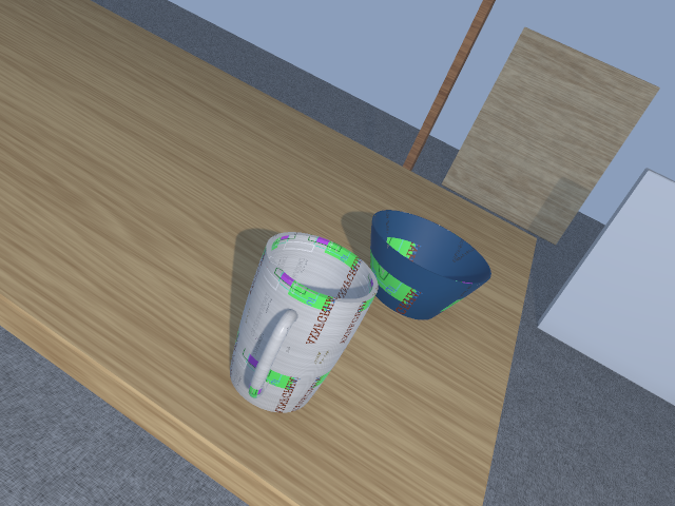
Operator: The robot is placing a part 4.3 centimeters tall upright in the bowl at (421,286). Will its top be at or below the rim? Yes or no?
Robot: Yes
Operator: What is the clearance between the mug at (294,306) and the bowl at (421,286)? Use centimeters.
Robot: 15.2
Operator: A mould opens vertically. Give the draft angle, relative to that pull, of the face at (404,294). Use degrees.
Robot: 23
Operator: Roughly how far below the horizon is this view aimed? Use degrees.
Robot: 25
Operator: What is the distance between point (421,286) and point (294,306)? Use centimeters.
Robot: 26.4
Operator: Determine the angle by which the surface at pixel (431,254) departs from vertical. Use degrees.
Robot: 23
